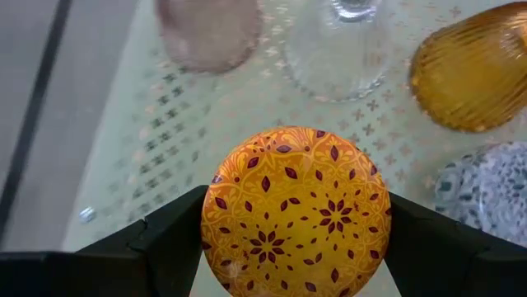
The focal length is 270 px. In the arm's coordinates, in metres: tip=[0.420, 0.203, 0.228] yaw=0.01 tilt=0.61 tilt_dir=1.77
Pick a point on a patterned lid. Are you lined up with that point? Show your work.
Patterned lid: at (297, 219)
Going straight down, the gripper lands at: (290, 196)
Offset right in the picture ≈ 0.003 m
Offset up in the picture ≈ -0.009 m
Picture right, in the arm's axes = (cos(yaw), sin(yaw)) = (cos(0.01), sin(0.01)) = (1.000, 0.010)
Picture up, in the arm's axes = (-sin(yaw), cos(yaw)) = (-0.010, 1.000)
Move = offset right × picture right + offset up × picture up = 0.003 × (1.000, 0.010) + (-0.009) × (-0.010, 1.000) = (0.003, -0.009) m
New position = tip + move = (0.420, 0.203) + (0.003, -0.009) = (0.423, 0.194) m
Length of the move = √(0.003² + (-0.009)²) = 0.009 m
Lined up (within 0.02 m)? 0.009 < 0.02, so yes
